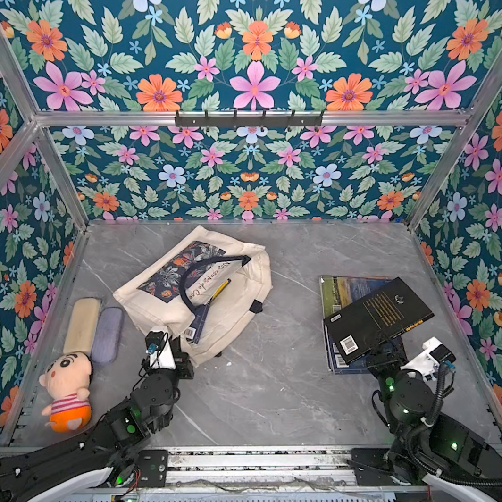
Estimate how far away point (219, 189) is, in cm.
116.1
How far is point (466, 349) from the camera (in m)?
0.983
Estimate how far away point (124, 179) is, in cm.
112.4
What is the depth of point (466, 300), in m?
1.006
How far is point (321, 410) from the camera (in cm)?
83.3
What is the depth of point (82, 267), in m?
1.110
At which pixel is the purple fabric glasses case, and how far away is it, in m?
(109, 322), 0.947 m
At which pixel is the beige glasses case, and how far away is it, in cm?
(80, 333), 91.3 cm
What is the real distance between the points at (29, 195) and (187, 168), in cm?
45.8
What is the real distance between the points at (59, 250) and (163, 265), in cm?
40.0
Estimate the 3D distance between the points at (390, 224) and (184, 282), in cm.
80.2
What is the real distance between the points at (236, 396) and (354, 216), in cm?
77.1
